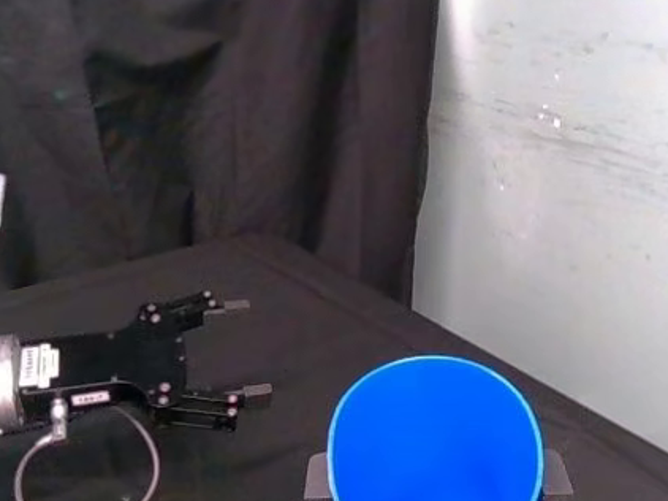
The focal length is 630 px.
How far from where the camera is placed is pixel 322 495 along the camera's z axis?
160 millimetres

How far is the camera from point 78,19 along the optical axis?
729 mm

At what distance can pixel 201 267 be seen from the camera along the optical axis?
0.837 metres

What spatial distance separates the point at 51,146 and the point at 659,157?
71.0cm

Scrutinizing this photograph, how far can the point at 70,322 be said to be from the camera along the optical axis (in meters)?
0.711

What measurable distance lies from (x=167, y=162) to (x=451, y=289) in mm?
503

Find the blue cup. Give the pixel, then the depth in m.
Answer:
(432, 474), 0.194 m

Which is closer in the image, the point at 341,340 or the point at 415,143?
the point at 341,340

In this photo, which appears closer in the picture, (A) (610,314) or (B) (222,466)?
(B) (222,466)

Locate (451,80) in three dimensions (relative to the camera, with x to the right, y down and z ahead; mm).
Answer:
(181, -260, 949)

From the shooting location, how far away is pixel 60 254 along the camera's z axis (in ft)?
2.697

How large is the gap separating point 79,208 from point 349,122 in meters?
0.383

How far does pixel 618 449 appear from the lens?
0.486 m

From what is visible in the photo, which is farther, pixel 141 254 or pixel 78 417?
pixel 141 254

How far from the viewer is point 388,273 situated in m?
0.951

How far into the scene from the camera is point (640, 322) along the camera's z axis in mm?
763

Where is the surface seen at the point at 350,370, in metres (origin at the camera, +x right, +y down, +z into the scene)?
(0.017, 0.118, 0.612)

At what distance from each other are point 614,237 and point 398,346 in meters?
0.338
